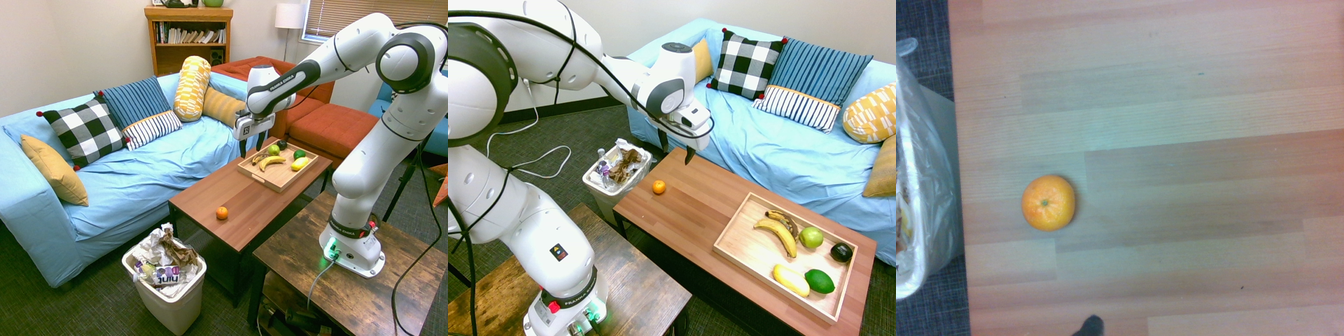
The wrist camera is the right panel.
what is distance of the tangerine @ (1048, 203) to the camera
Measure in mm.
404 mm

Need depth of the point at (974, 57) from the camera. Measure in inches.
17.8 in

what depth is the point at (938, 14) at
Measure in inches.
46.3 in

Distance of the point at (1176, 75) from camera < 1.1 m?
yes

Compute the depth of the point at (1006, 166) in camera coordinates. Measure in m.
0.447 m

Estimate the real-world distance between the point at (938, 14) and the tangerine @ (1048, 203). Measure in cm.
99.2 cm

